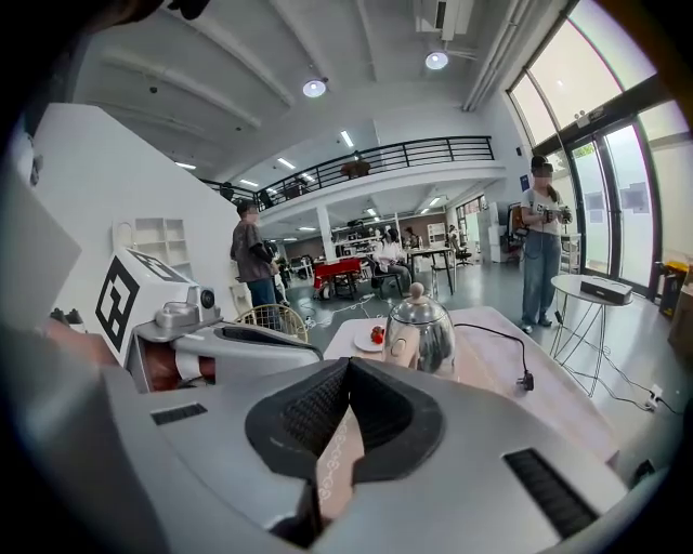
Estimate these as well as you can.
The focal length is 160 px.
What's nearer the camera in this picture, point (221, 251) or point (303, 198)?
[A] point (303, 198)
[B] point (221, 251)
-> B
Does point (330, 172) fall at a range of less than 1.7 meters from the camera?
[A] Yes
[B] No
-> B
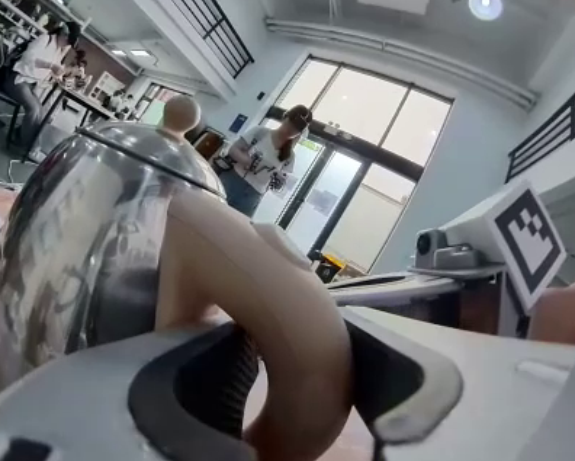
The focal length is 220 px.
What's nearer the camera in this picture, point (311, 198) or point (388, 381)?
[A] point (388, 381)
[B] point (311, 198)
-> A
Does point (141, 79) fall at a range of less than 7.2 meters from the camera?
[A] Yes
[B] No
-> A
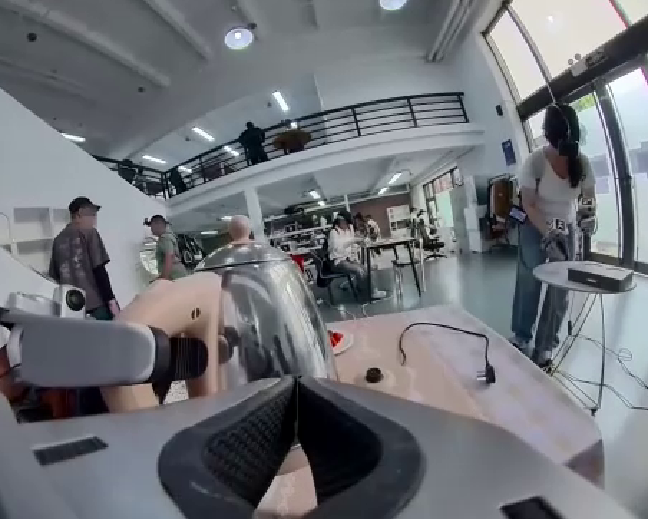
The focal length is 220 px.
What's nearer the camera in this picture, point (268, 102) or point (184, 181)?
[A] point (184, 181)
[B] point (268, 102)
-> B
Does point (324, 162) fall at a range of less than 5.4 meters from the camera?
[A] Yes
[B] No
-> A
